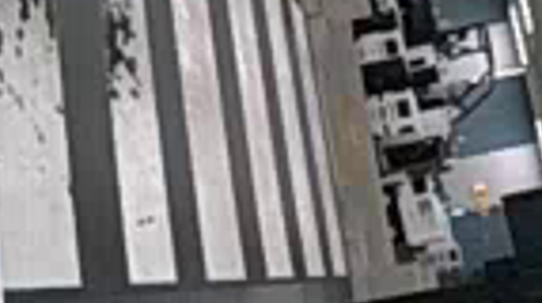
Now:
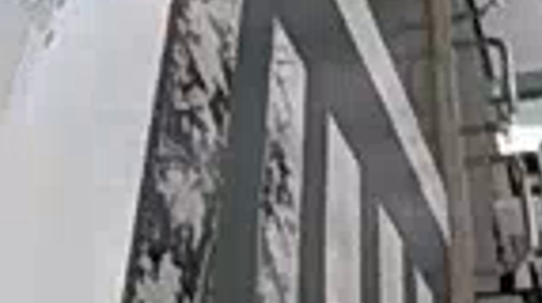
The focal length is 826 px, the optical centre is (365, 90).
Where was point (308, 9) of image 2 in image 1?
out of view
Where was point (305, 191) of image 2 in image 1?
out of view
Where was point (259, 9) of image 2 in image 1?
out of view
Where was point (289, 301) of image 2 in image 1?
out of view
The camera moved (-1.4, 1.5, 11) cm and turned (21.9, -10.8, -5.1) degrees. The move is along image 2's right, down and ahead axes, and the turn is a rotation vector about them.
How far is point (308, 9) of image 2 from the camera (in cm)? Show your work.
In image 1: out of view, so can't triangulate
Estimated depth ≈ 409.1 cm
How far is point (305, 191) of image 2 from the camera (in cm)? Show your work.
In image 1: out of view, so can't triangulate
Estimated depth ≈ 353.3 cm
